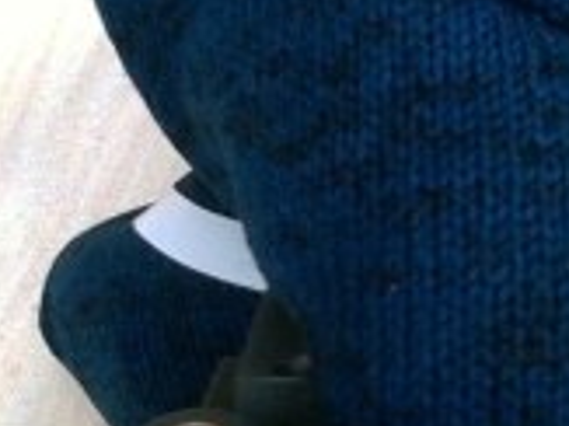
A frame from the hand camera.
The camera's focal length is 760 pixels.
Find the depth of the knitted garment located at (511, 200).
Roughly 7.0 cm from the viewpoint.
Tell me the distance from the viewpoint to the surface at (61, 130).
It's 18.8 cm away.
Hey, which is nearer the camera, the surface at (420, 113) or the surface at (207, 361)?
The surface at (420, 113), it seems.
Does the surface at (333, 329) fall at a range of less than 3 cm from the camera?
No
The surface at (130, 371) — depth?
13.1 cm, roughly.
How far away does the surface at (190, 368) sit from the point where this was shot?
Estimated at 12.3 cm.
